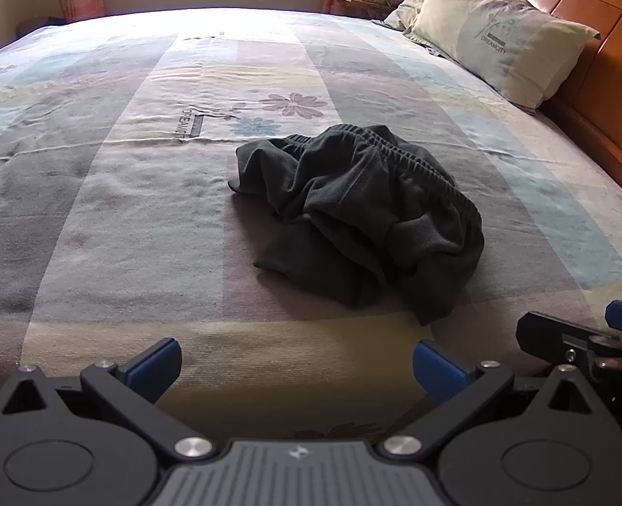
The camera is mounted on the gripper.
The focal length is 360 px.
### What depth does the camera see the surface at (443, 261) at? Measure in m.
0.273 metres

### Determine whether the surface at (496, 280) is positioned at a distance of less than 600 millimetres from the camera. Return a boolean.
true

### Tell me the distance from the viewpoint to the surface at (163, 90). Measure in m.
0.532 metres

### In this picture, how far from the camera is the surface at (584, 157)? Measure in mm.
681 millimetres

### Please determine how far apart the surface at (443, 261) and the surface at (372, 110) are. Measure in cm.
39.2 centimetres

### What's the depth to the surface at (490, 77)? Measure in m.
0.874 metres

